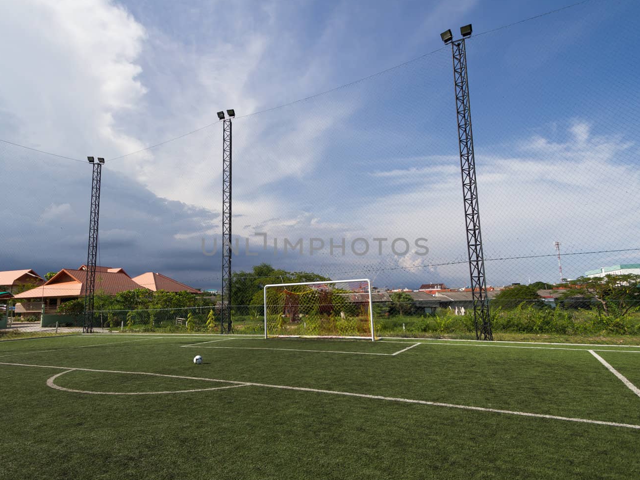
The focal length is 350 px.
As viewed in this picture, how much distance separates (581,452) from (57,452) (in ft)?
14.5

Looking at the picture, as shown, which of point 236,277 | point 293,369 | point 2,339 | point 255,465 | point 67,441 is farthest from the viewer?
point 236,277

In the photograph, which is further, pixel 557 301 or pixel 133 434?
pixel 557 301

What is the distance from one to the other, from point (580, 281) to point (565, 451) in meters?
13.5

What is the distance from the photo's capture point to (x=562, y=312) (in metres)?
11.7

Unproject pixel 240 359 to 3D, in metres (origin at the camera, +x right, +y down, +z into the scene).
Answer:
(-1.80, 2.71, 7.68)

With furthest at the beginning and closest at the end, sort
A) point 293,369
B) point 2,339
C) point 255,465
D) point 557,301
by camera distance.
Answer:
point 2,339 → point 557,301 → point 293,369 → point 255,465

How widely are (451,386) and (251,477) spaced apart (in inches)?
135

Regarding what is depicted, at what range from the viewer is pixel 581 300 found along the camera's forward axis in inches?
461

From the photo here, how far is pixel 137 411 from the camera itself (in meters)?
4.06

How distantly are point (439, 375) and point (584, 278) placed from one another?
1125 centimetres

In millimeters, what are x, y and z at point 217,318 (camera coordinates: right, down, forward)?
(-6368, 4904, 21206)

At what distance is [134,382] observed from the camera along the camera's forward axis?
5.64 m

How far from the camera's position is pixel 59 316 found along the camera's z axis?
1042 inches

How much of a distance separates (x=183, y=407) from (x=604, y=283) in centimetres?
1470

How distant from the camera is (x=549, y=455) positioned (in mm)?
2779

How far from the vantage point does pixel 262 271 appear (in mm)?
44080

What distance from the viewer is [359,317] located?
38.8 ft

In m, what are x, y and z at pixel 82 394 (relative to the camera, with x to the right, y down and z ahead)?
(-3.44, 2.25, 4.90)

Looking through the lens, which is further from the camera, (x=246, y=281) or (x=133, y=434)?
(x=246, y=281)

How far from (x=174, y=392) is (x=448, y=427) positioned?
12.2 feet

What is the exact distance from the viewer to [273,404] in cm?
424

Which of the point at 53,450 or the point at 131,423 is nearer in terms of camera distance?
the point at 53,450
